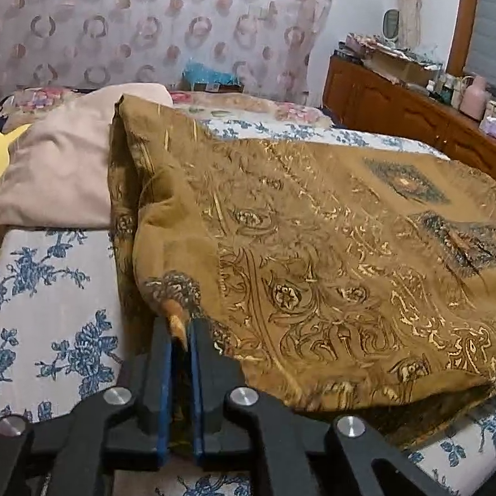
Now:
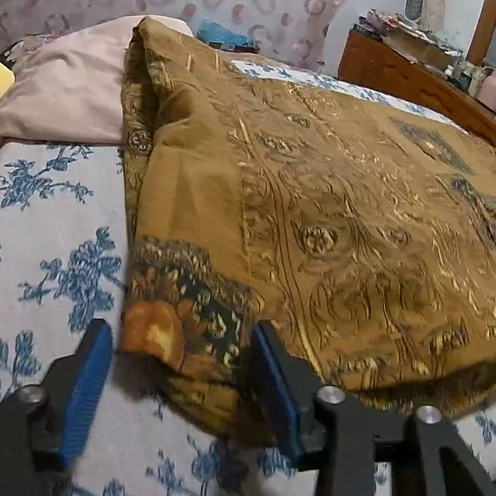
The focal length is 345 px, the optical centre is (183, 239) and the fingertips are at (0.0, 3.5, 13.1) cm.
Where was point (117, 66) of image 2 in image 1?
[103, 146]
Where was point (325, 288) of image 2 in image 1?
[292, 337]
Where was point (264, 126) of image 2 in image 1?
[237, 199]
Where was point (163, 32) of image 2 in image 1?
[141, 111]
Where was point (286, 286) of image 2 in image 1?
[259, 331]
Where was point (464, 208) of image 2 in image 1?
[434, 246]
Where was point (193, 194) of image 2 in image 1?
[173, 271]
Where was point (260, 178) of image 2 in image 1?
[233, 249]
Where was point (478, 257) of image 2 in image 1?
[448, 291]
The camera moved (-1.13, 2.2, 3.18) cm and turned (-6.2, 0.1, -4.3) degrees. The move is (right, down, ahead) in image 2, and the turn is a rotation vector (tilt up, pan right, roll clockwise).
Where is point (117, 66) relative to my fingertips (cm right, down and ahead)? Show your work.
In image 1: (103, 146)
Lens distortion: too large to triangulate
Depth by eye ≈ 25.9 cm
Right of the camera ≈ -5.5 cm
Down from the camera ≈ -14.5 cm
Offset = (right, down, depth) - fingertips = (-5.5, -14.5, 25.9) - (0.0, 3.5, 13.1) = (-5.5, -18.0, 12.8) cm
Between the fingers? no
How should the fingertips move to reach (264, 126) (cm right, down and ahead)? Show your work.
In image 1: (237, 199)
Lens distortion: too large to triangulate
Depth by eye ≈ 22.4 cm
Right of the camera ≈ 5.6 cm
Down from the camera ≈ -7.8 cm
Offset = (right, down, depth) - fingertips = (5.6, -7.8, 22.4) - (0.0, 3.5, 13.1) = (5.6, -11.3, 9.3) cm
Between the fingers? no
